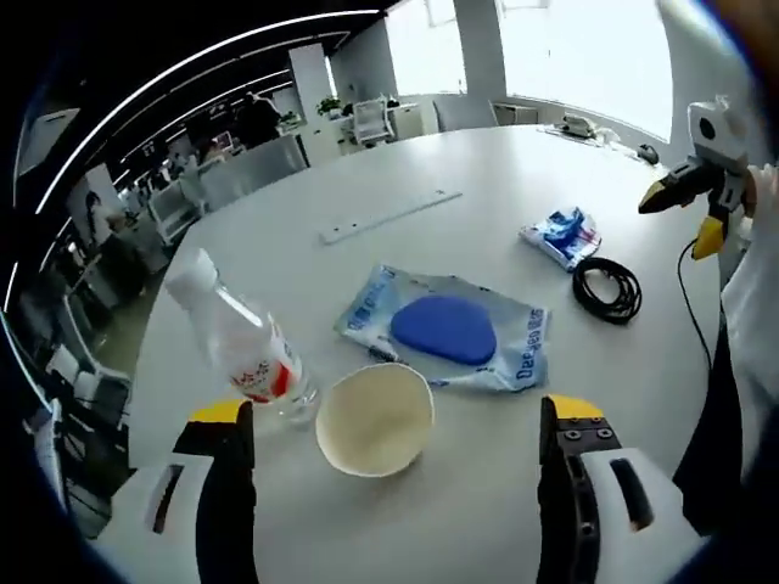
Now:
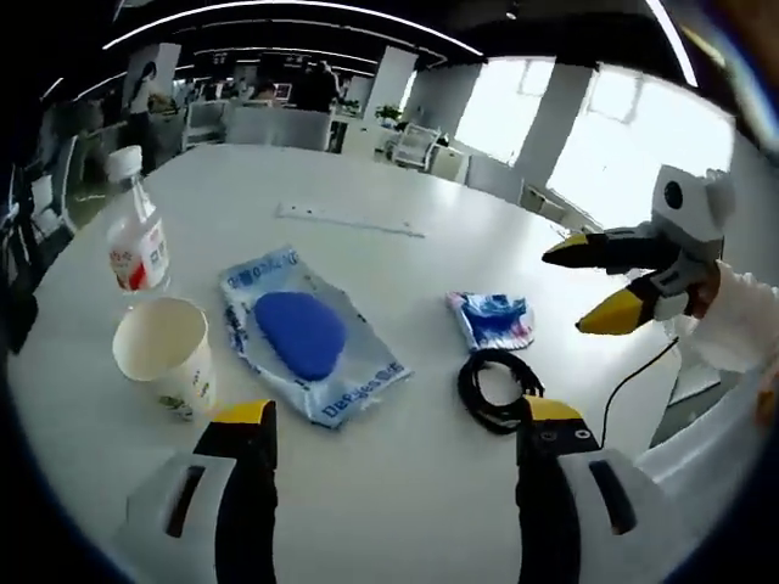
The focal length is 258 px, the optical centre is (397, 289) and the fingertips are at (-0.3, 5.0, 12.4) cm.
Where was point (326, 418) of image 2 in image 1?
[526, 380]
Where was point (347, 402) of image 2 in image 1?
[530, 359]
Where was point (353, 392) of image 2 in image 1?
[527, 349]
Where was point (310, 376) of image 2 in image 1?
[484, 358]
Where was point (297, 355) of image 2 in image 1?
[462, 349]
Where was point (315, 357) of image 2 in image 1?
[477, 341]
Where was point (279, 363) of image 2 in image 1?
[452, 365]
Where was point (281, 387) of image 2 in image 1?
[472, 382]
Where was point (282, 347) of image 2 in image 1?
[445, 350]
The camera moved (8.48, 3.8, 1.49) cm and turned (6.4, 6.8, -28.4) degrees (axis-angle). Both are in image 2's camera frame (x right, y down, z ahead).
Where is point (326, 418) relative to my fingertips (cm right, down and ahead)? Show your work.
In image 1: (526, 380)
Lens distortion: too large to triangulate
Depth by eye ≈ 17.0 cm
Right of the camera ≈ -5.2 cm
Down from the camera ≈ 9.7 cm
From the fingertips = (right, down, depth) − fingertips = (-5.2, 9.7, 17.0) − (-0.3, 5.0, 12.4) = (-4.9, 4.7, 4.6) cm
Between the fingers? no
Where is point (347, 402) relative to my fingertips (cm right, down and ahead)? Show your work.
In image 1: (530, 359)
Lens distortion: too large to triangulate
Depth by eye ≈ 18.8 cm
Right of the camera ≈ -3.9 cm
Down from the camera ≈ 9.0 cm
From the fingertips = (right, down, depth) − fingertips = (-3.9, 9.0, 18.8) − (-0.3, 5.0, 12.4) = (-3.6, 4.0, 6.4) cm
Between the fingers? no
